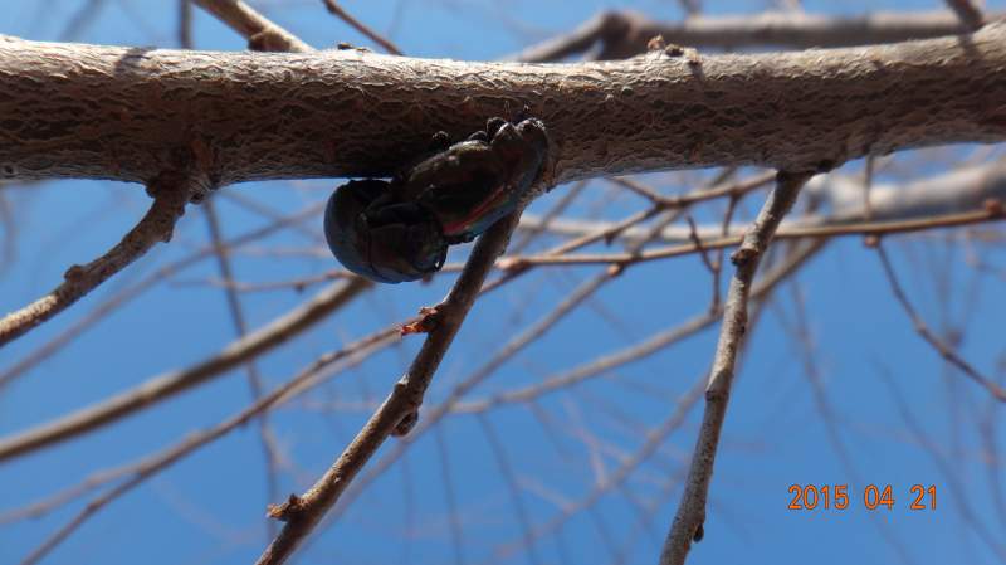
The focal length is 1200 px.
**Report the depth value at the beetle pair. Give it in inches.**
Approx. 3.1 inches.

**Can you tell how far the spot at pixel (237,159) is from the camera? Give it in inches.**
Approx. 3.2 inches.

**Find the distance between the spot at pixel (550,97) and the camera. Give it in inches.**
Approx. 3.4 inches.

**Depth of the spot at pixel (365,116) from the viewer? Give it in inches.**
Approx. 3.2 inches.

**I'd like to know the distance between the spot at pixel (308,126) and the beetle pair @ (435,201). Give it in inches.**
Approx. 0.4 inches.

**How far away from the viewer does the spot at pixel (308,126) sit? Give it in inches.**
Approx. 3.2 inches.

